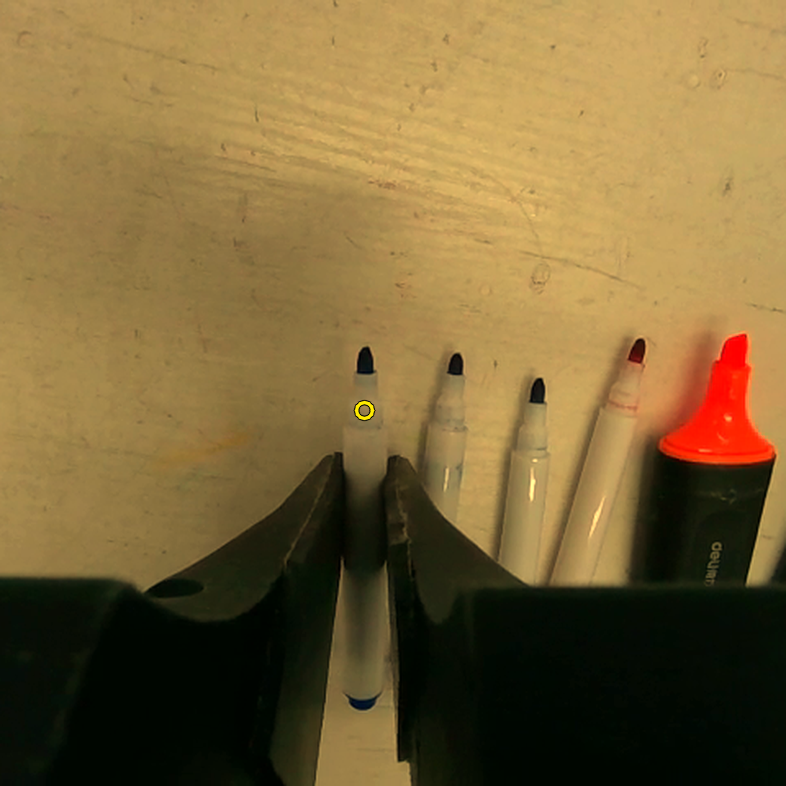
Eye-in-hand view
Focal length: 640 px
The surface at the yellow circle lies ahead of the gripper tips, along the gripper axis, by 0.6 cm.
